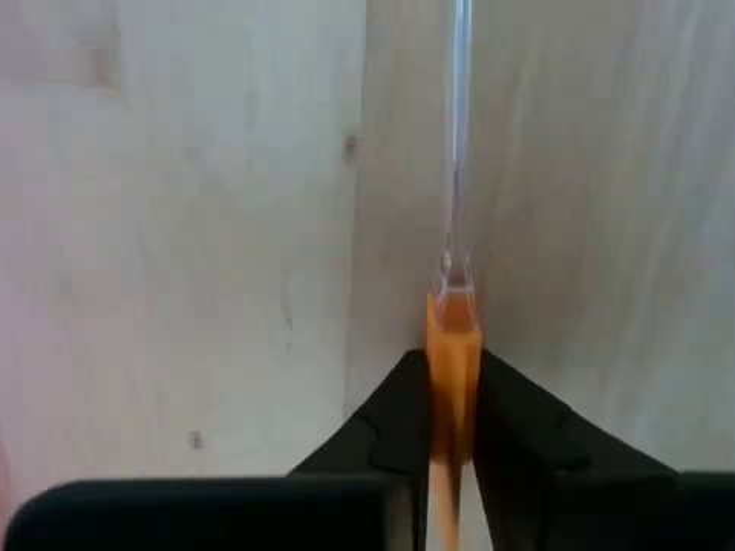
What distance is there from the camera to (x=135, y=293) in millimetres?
118

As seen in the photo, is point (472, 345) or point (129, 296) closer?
point (472, 345)

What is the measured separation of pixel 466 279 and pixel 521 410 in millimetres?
36

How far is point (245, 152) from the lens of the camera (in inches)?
4.05

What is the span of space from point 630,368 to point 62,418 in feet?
0.481

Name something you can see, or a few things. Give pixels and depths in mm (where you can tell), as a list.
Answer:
- clear handle (460, 138)
- orange-headed spatula (454, 331): 98 mm

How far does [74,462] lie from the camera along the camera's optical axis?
142 millimetres

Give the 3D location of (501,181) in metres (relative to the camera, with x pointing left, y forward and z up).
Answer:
(-0.027, 0.097, 0.019)

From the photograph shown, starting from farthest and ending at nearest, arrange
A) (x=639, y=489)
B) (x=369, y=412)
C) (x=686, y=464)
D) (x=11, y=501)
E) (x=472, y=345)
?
(x=11, y=501), (x=686, y=464), (x=472, y=345), (x=369, y=412), (x=639, y=489)

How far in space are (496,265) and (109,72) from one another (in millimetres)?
87

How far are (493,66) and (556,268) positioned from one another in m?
0.043

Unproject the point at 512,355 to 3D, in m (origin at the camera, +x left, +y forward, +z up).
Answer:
(-0.033, 0.112, -0.018)

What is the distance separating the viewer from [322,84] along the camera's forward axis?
95 mm

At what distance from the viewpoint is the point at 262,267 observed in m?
0.111

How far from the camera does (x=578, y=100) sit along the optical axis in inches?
3.54

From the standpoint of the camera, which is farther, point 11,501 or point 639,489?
point 11,501

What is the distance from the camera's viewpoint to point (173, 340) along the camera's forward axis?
0.122m

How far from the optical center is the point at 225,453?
0.439 feet
